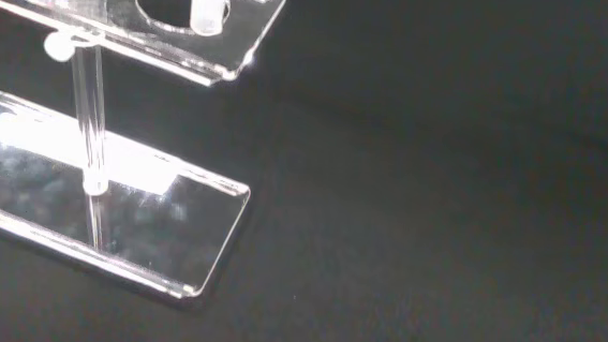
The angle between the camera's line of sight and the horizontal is 50°.
